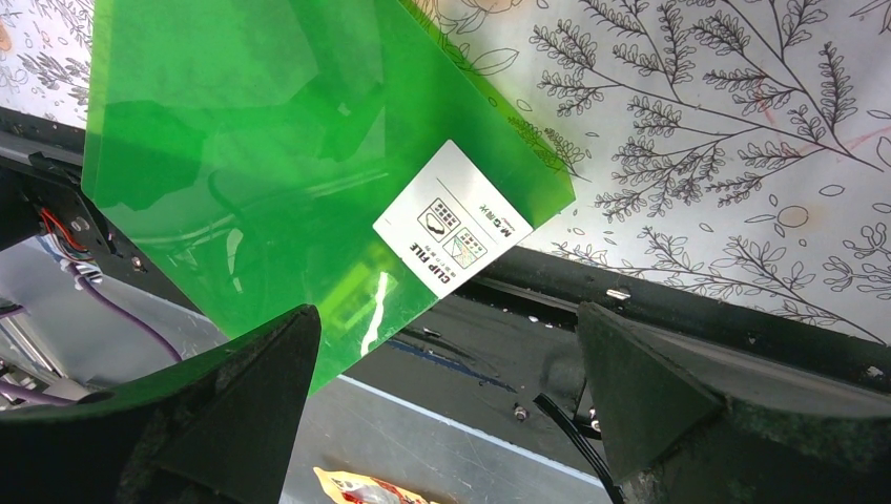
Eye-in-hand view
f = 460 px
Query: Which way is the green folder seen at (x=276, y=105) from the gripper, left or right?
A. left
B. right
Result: A. left
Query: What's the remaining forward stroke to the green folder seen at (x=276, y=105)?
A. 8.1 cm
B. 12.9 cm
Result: B. 12.9 cm
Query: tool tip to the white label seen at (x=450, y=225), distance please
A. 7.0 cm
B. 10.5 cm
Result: A. 7.0 cm
